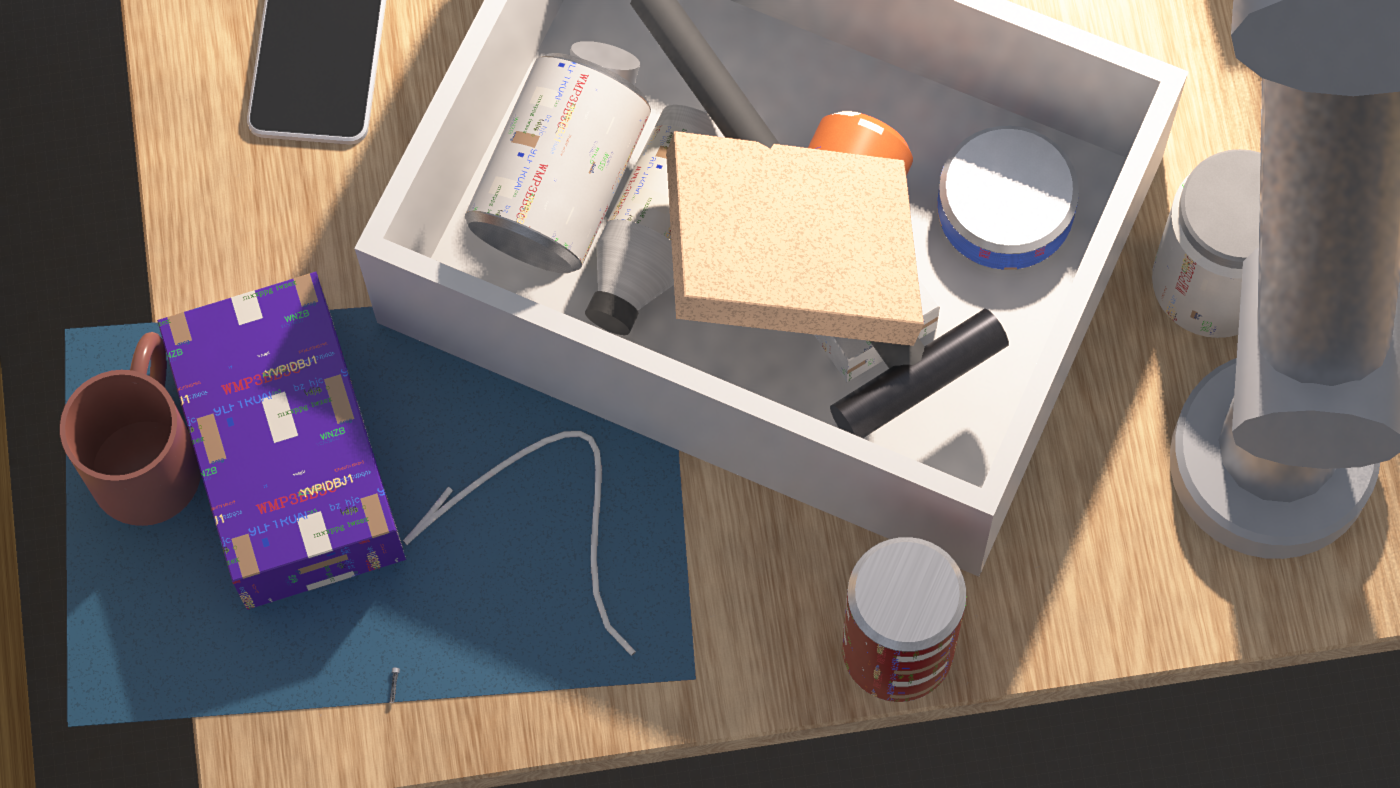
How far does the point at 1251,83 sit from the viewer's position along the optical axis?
2011 mm

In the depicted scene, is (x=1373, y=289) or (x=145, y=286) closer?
(x=1373, y=289)

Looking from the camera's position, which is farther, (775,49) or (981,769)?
(981,769)

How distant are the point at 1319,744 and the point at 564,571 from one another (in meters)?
0.854

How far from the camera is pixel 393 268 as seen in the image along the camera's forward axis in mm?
1854

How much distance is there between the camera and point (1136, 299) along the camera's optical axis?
1963mm

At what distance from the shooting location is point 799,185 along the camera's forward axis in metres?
1.888

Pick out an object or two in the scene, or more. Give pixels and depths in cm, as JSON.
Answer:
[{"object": "bottle", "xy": [641, 229], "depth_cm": 192.0}, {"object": "box", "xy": [280, 441], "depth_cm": 187.5}]

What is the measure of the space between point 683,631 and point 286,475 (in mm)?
251

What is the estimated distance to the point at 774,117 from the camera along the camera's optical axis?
2003 millimetres

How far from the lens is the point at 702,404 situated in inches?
72.22

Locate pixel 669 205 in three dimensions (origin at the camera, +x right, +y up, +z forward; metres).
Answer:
(-0.018, 0.111, 1.881)

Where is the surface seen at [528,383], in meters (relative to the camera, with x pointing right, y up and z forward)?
(-0.104, 0.006, 1.942)

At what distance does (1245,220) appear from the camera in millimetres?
1847

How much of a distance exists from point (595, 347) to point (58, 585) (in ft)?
2.951

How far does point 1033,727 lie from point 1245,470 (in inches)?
27.87

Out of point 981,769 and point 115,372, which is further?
point 981,769

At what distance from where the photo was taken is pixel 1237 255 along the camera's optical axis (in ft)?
6.035
